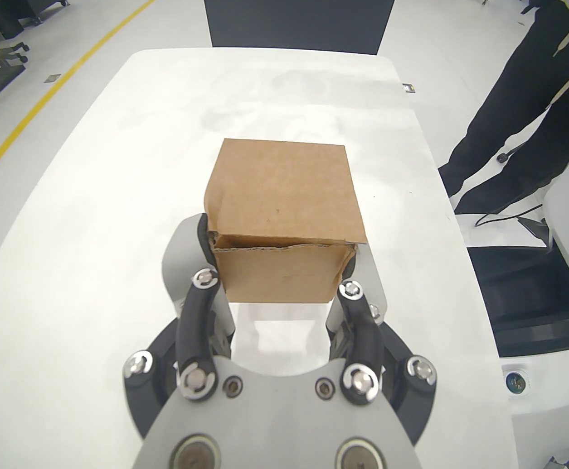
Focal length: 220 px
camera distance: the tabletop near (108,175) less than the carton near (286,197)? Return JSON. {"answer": false}
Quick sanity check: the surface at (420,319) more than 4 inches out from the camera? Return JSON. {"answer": true}
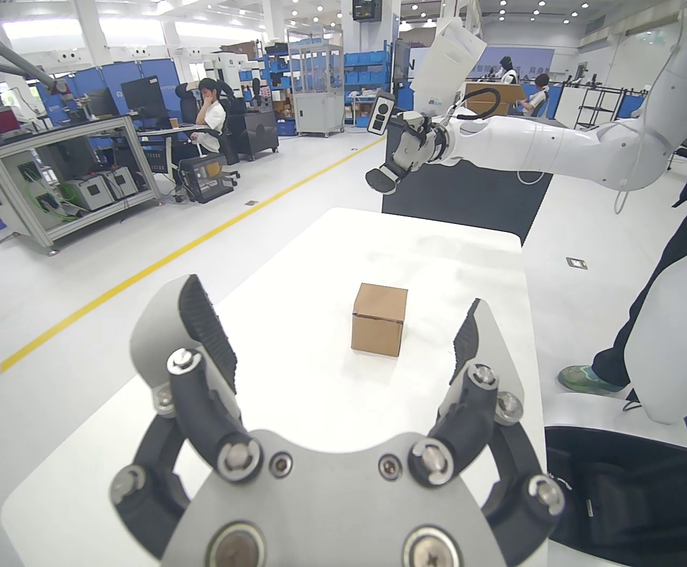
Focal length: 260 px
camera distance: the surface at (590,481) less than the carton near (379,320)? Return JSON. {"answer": false}
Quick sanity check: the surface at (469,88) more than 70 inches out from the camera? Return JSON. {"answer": false}
